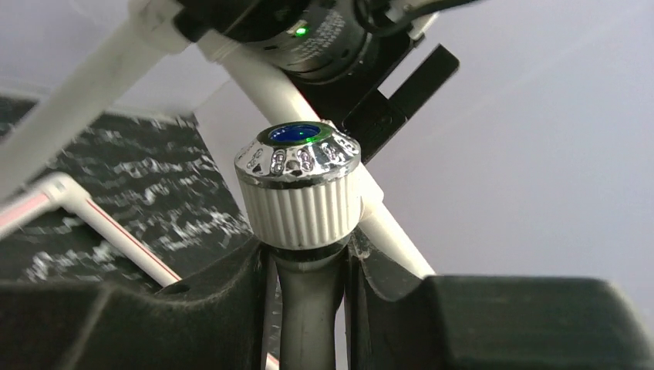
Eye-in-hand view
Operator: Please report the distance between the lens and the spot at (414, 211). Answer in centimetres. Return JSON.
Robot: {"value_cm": 70.1}
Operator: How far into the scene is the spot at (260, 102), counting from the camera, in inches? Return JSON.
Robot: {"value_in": 7.3}
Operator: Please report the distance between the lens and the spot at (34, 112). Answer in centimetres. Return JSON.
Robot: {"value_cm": 19.6}
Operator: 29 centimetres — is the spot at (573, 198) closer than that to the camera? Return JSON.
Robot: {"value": false}
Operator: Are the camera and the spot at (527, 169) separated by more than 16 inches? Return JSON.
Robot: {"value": true}
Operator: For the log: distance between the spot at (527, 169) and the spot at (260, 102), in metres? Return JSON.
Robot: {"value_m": 0.610}
